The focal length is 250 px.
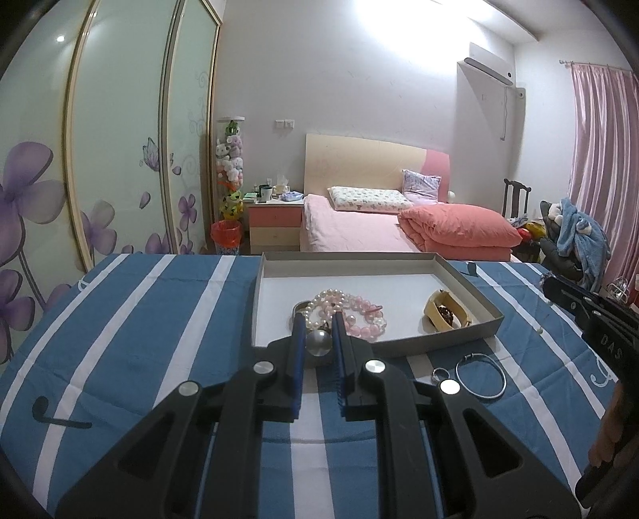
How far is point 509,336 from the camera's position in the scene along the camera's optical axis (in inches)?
10.65

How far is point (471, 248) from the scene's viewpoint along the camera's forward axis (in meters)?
1.175

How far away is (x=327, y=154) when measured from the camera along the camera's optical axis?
79.75 inches

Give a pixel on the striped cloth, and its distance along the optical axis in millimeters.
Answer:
(140, 319), 262 millimeters

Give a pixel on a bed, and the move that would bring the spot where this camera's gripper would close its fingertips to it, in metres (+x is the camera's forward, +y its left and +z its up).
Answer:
(399, 228), offset (1.464, -0.544, 0.254)

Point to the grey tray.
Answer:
[439, 343]

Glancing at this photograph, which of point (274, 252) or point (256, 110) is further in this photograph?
point (256, 110)

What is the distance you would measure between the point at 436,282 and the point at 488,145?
282.1 centimetres

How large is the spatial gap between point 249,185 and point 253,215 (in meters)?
0.398

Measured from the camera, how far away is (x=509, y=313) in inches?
12.51

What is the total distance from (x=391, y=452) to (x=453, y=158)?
2797 millimetres

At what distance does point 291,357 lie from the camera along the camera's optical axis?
0.085 metres

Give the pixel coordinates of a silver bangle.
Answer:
(481, 379)

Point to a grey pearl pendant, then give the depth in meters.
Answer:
(318, 342), 0.121 meters

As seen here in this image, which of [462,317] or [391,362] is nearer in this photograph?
[391,362]

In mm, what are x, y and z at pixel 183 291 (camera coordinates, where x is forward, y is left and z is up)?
(333, 207, -47)

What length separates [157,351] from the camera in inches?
8.74

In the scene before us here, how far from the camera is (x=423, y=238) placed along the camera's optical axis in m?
1.326

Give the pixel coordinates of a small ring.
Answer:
(441,374)

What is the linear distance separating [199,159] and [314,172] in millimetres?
1014

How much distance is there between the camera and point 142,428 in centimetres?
4.3

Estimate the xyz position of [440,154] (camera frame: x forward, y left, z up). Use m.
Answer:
(2.092, -1.228, 1.071)
